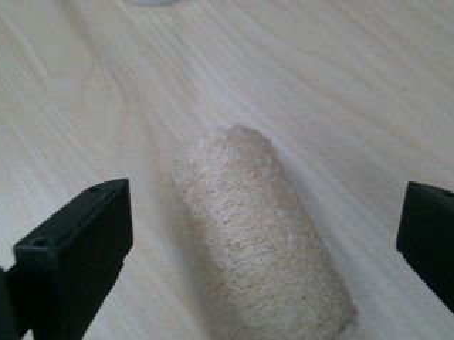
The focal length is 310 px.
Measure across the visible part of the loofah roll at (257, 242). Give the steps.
Real size ≈ 4.5 cm
Endpoints: (197, 273), (308, 217)
Apparent size = √((308 - 197)² + (273 - 217)²) = 124 px
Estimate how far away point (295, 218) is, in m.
0.109
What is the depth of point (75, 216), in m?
0.068
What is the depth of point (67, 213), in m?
0.069
